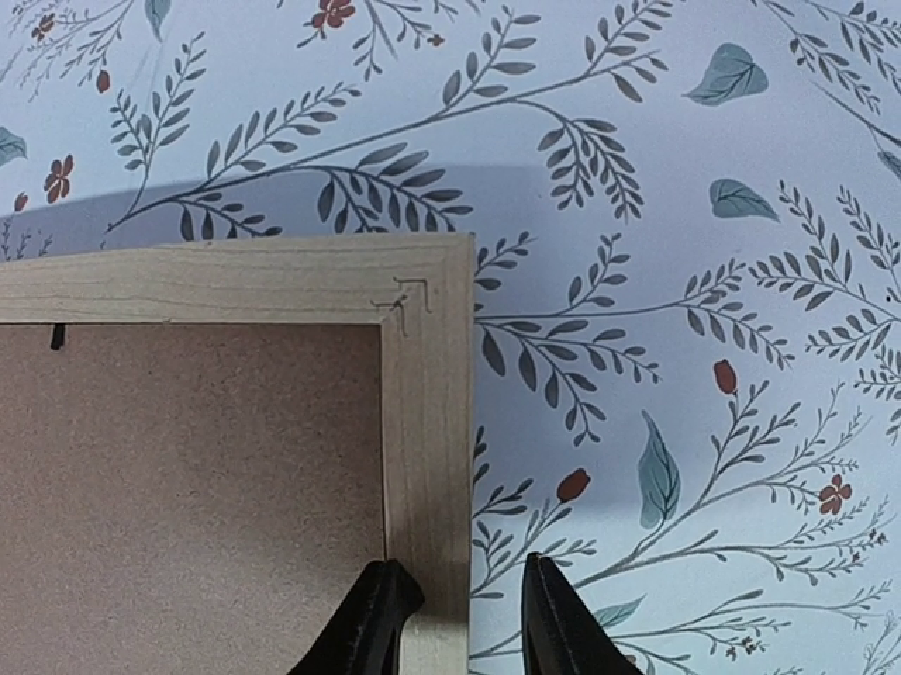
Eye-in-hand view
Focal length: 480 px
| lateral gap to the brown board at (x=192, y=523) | left 7.6 centimetres |
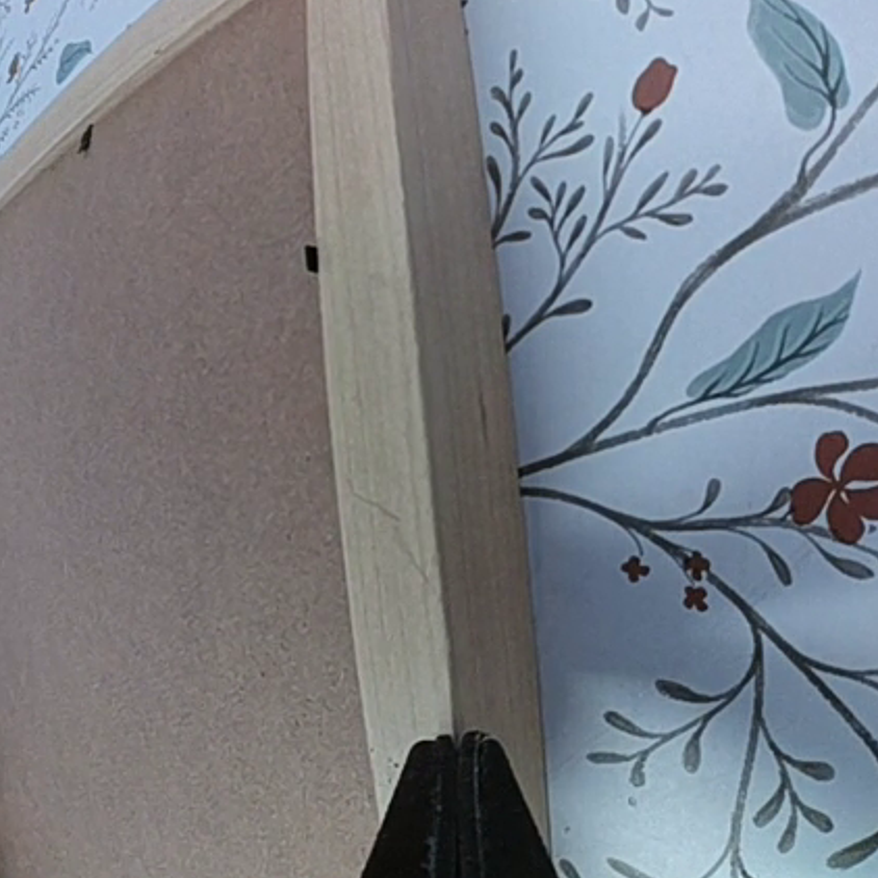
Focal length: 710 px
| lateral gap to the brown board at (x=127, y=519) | left 8.1 centimetres |
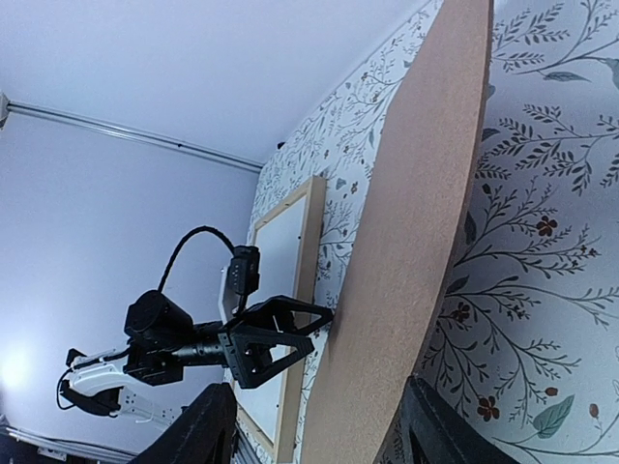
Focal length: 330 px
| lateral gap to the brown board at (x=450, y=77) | right 6.2 centimetres |
